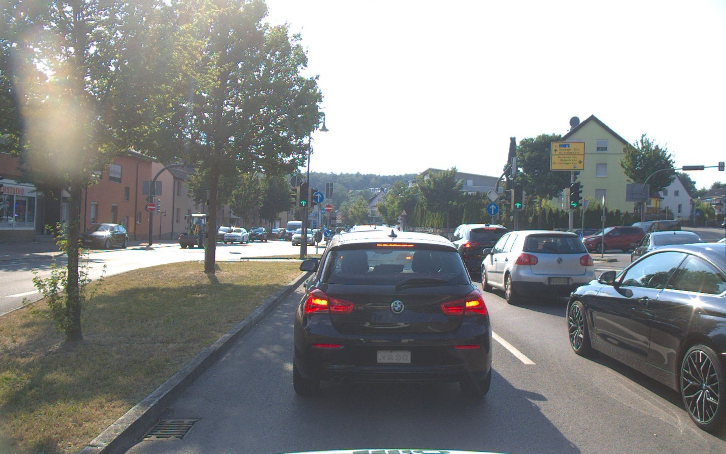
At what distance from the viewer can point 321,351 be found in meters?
4.83

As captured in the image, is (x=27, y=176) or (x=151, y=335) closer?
(x=151, y=335)

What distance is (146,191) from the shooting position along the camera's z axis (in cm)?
4528

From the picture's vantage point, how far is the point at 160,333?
770 cm

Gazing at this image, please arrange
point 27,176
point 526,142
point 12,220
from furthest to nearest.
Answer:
point 526,142 > point 12,220 > point 27,176

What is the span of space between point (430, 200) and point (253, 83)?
46.8 meters

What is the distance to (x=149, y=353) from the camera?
6575 millimetres

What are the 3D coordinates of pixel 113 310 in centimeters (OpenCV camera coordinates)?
(-406, 133, 972)

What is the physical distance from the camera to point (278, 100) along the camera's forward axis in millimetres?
16307

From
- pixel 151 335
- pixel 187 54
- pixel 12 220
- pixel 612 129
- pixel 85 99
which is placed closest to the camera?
pixel 187 54

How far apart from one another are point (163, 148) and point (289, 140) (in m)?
3.24

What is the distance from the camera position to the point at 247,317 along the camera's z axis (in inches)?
364

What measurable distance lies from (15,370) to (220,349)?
2.01 meters

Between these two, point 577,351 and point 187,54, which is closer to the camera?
point 187,54

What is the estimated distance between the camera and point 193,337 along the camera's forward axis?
7426mm

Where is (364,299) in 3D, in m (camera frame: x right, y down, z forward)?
(-0.04, 0.58, 4.83)

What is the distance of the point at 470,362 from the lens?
483 centimetres

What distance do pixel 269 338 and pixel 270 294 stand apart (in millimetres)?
4170

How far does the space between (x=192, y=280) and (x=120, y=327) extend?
743 centimetres

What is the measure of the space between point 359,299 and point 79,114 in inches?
135

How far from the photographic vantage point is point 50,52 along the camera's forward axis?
5585mm

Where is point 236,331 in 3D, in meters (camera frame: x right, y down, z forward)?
(-1.76, 1.37, 8.13)

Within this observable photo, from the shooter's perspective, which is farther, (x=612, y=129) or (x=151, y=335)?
(x=612, y=129)
